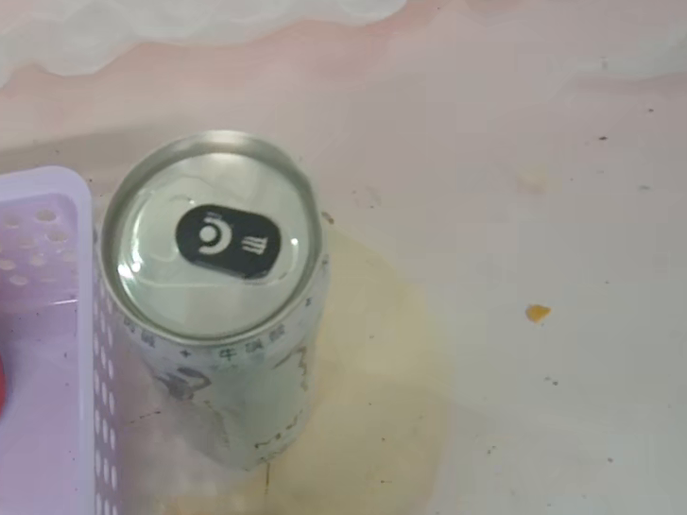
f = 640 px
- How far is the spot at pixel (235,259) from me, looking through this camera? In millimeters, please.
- 151 millimeters.
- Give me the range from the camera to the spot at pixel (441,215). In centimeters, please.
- 33.0 centimeters.
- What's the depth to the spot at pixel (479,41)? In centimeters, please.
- 37.5 centimeters.
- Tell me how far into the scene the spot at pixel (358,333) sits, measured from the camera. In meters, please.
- 0.301 meters.
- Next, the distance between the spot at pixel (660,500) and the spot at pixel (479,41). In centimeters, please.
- 21.2 centimeters.
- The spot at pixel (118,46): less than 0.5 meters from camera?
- Yes.
